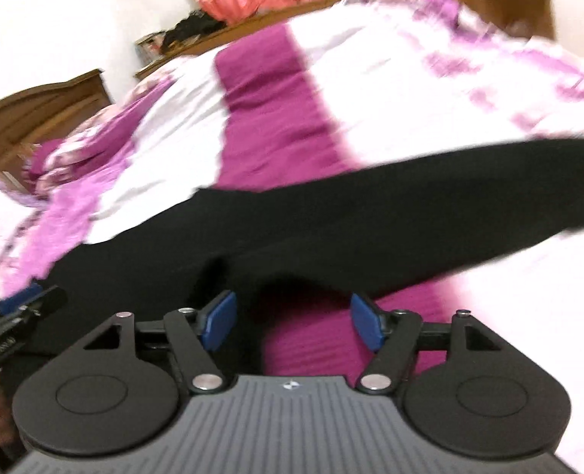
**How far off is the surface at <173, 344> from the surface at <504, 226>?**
The straight-line distance between the surface at <504, 226> and the surface at <173, 344> is 21.9 cm.

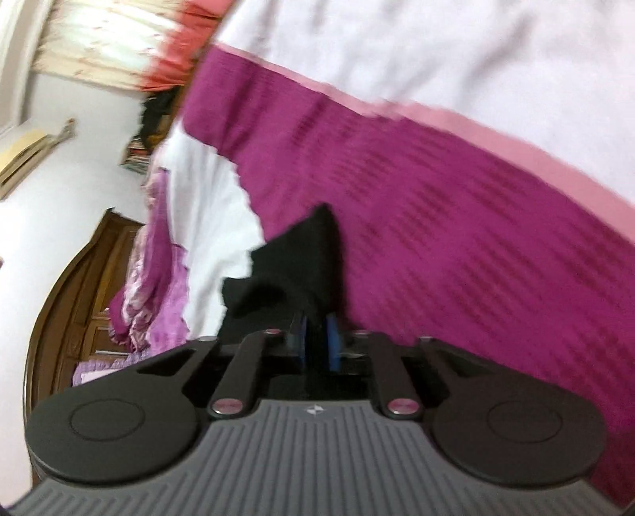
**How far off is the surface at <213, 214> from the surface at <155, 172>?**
The straight-line distance between the surface at <155, 172> and the surface at <213, 214> is 34.7 cm.

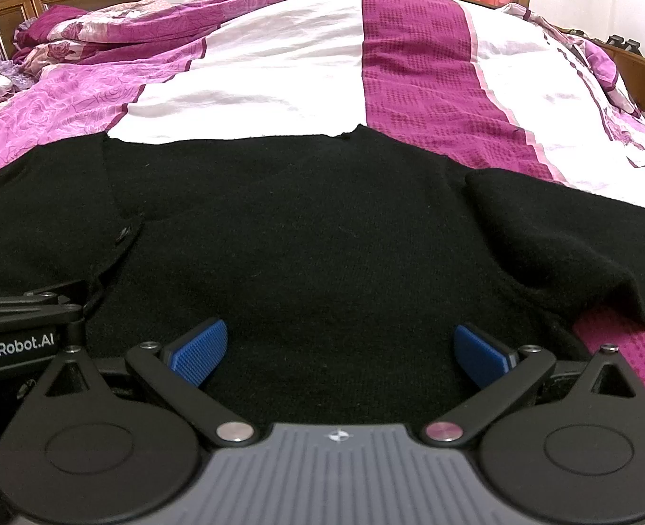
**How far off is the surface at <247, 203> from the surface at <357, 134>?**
The straight-line distance between the surface at <357, 134> and the surface at <247, 203> is 13.5 cm.

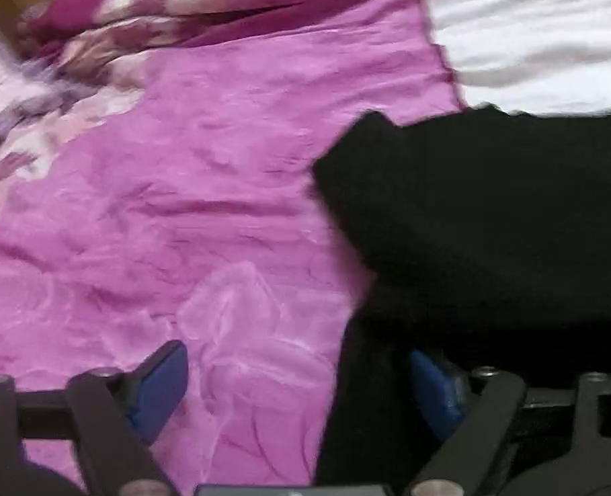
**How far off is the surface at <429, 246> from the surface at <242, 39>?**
The straight-line distance between the surface at <242, 39> and the surface at <429, 246> is 66.9 cm.

